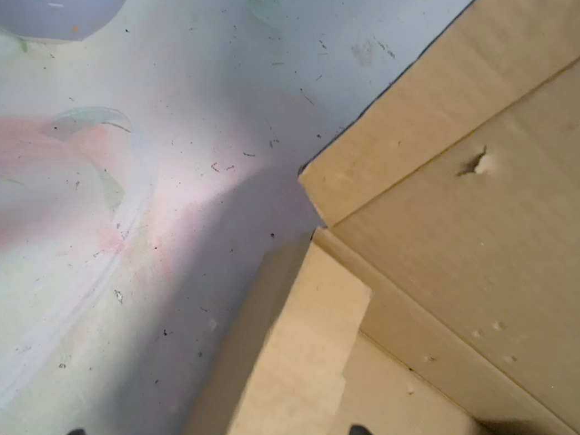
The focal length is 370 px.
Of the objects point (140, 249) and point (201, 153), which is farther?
point (201, 153)

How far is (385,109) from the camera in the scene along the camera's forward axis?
16.2 centimetres

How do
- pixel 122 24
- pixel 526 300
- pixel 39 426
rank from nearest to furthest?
pixel 39 426 → pixel 526 300 → pixel 122 24

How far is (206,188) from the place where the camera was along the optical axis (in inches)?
10.33

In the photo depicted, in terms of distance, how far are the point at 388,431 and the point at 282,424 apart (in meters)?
0.15

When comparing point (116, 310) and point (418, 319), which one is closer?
point (116, 310)

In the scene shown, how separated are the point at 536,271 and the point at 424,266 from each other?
4.6 centimetres

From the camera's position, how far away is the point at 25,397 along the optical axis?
0.18 metres

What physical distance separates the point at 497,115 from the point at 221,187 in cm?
16.9

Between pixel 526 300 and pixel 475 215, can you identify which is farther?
pixel 526 300

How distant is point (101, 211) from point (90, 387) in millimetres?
98

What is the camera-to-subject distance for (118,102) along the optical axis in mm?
241

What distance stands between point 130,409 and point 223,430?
0.07m

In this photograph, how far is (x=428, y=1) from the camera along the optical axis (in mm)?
455

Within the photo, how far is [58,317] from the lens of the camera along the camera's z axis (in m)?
0.19

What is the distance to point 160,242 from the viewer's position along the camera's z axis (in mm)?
235

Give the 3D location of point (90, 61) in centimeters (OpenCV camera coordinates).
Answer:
(-13.9, -10.0, 23.6)

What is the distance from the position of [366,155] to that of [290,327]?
0.09 m

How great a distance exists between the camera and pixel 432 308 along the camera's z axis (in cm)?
24.5

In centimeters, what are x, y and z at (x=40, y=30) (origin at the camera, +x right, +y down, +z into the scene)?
(-14.0, -9.8, 18.7)

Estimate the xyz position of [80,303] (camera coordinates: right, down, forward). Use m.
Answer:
(-0.126, 0.049, 0.201)

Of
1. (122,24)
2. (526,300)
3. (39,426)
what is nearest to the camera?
(39,426)

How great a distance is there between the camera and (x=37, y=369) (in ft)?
0.60
